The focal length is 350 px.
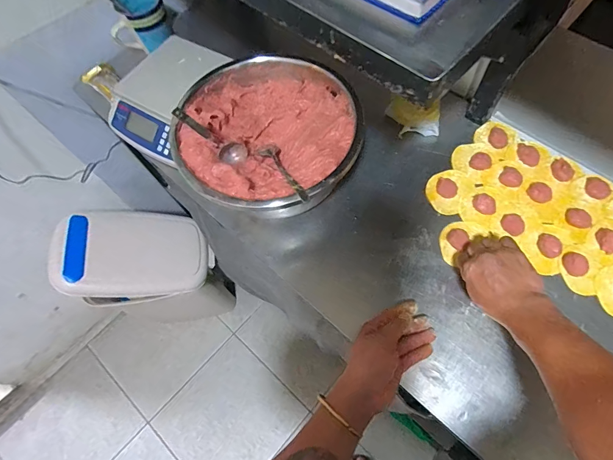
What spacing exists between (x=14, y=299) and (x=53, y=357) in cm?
35.2

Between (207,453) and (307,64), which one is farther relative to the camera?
(207,453)

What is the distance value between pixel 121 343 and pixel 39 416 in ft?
1.098

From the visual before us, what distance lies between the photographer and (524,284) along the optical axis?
0.415 meters

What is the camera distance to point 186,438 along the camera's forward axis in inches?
47.73

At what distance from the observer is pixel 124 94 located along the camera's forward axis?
69.5cm

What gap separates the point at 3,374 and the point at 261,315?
0.810 metres

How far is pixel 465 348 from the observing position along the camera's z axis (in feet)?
1.617

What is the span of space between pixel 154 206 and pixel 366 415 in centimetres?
95.9

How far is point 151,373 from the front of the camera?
4.304 ft

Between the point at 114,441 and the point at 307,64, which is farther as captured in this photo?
the point at 114,441

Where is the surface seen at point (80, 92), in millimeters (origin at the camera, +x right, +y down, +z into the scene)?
(-483, -297, 798)

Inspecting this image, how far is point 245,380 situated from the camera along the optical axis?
1.272 m

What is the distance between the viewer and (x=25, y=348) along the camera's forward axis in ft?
3.832

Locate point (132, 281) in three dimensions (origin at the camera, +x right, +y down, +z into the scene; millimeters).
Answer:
(-430, 128, 912)

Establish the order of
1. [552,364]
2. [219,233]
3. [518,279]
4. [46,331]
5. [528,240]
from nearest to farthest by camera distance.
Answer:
[552,364] → [518,279] → [528,240] → [219,233] → [46,331]

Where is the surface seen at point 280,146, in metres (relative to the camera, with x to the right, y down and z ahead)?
(-0.040, -0.138, 0.585)

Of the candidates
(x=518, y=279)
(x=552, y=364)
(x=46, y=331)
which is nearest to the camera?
(x=552, y=364)

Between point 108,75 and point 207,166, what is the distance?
1.381 ft

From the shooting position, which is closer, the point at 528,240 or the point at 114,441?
the point at 528,240

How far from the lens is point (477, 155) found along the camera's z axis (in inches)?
24.22

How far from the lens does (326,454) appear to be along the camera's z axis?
0.373m

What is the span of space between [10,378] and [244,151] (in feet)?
4.045
